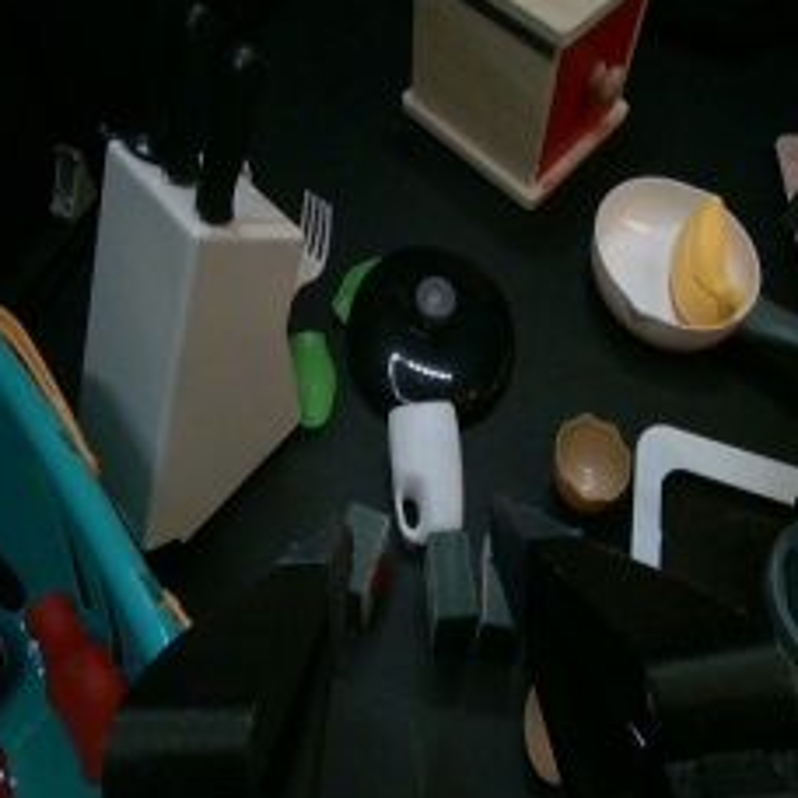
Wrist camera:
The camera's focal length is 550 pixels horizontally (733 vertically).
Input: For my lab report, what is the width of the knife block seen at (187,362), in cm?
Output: Approx. 9.8cm
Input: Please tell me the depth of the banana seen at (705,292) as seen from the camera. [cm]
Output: Approx. 37.2cm
